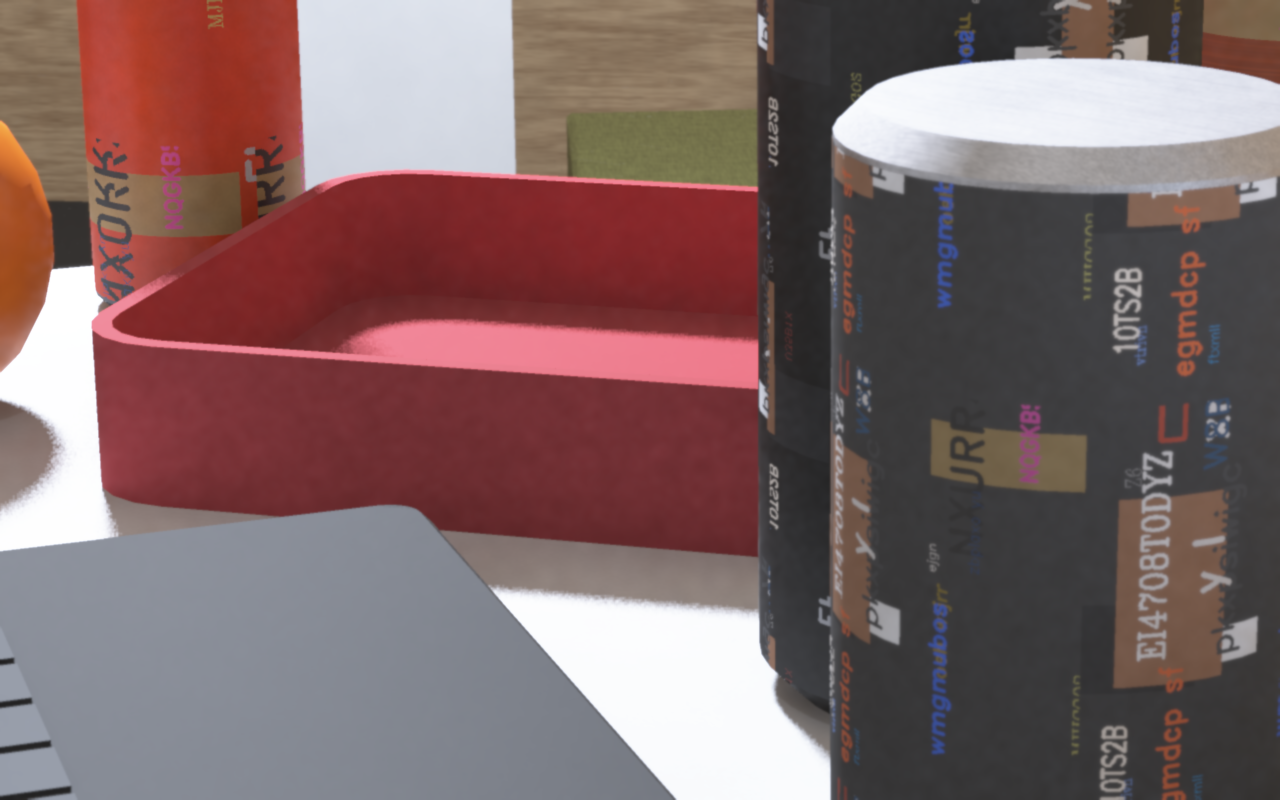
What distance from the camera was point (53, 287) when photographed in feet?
2.723

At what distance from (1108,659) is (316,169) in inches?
76.05

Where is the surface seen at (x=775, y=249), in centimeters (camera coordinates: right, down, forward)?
(2.2, -2.4, 53.1)

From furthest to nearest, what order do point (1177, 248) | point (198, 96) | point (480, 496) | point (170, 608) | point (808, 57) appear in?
point (198, 96), point (480, 496), point (170, 608), point (808, 57), point (1177, 248)

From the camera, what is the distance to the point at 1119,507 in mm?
415

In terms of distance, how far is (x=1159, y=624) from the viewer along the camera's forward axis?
42.0 cm

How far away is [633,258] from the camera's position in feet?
2.583

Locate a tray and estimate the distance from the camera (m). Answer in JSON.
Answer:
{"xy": [455, 419], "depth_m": 0.636}

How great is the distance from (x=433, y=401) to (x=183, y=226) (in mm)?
167

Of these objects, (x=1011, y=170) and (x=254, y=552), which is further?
(x=254, y=552)

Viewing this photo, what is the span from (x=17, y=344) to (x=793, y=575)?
0.779 feet

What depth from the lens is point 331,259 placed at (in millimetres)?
787

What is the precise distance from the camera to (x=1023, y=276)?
40.8 cm

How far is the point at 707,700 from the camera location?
557 mm

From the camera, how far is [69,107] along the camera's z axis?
3710 millimetres

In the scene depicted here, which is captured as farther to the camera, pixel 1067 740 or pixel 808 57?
pixel 808 57

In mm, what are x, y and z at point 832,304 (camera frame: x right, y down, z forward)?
(26, -13, 442)

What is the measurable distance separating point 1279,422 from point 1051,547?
3.4 centimetres
